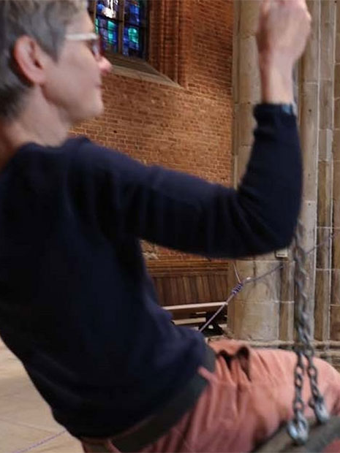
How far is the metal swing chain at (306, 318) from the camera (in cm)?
111.4
